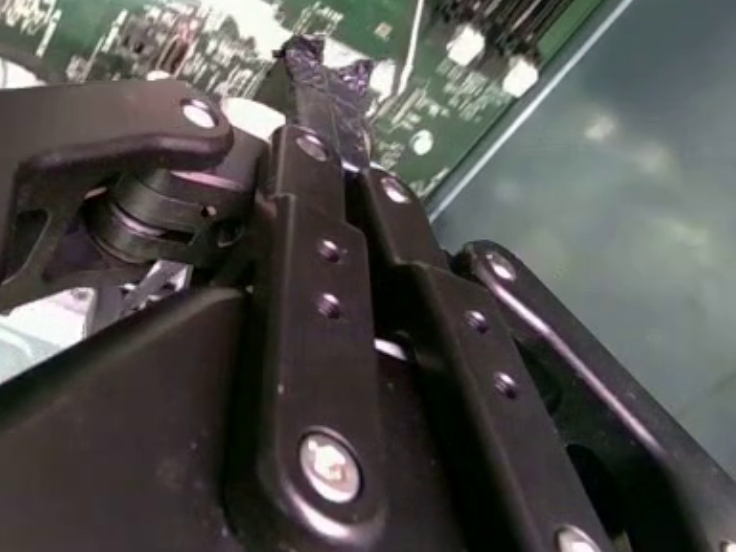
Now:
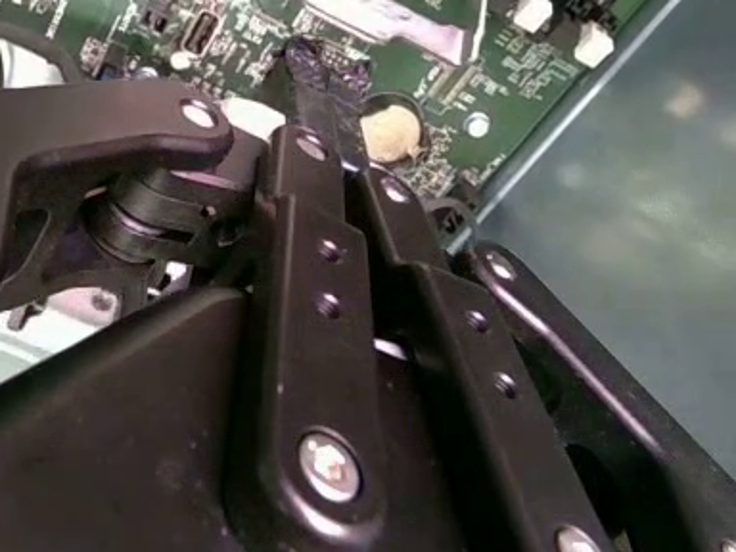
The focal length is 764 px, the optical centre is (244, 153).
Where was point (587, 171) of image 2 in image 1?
[520, 187]
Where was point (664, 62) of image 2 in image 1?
[585, 93]
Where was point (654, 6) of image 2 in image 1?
[577, 42]
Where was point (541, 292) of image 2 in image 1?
on the gripper
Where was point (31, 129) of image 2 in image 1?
on the gripper
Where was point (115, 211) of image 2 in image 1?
on the gripper
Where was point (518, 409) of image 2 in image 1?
on the gripper
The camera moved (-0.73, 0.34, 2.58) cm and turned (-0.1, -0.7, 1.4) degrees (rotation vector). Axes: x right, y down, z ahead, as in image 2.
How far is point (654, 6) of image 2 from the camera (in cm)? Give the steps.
In image 1: (577, 42)
Lens distortion: small
With the camera's turn undone = (577, 42) rotated by (0.1, 0.7, -1.4) degrees = (585, 32)
Disparity in x = 585 - 654 = -69 px
Pixels from centre = 585 - 244 = 341 px
Depth = (focal length · move right - pixels from centre · move ahead) / disparity = (764 · (-0.73) - 341 · 2.58) / (-69) = (-557.72 - 879.78) / (-69) = -1437.5 / (-69) = 20.8 cm
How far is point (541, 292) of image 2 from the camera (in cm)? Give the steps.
In image 1: it moves with the camera, so can't triangulate
Estimated depth ≈ 11.8 cm
